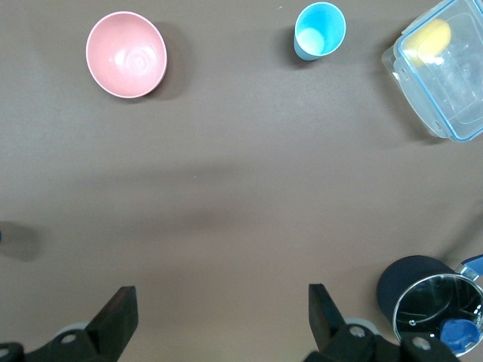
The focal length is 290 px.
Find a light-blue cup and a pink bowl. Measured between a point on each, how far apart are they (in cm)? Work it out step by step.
Light-blue cup: at (321, 22), depth ≈ 48.3 cm
Pink bowl: at (126, 56), depth ≈ 51.7 cm
Difference across the image ≈ 34.1 cm
Depth difference = 51.7 − 48.3 = 3.4 cm
Total distance = √(difference across the image² + depth difference²) = √(34.1² + 3.4²) = 34.3 cm
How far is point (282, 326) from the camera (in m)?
0.62
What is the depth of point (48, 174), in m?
0.57
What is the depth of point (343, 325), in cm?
11.2
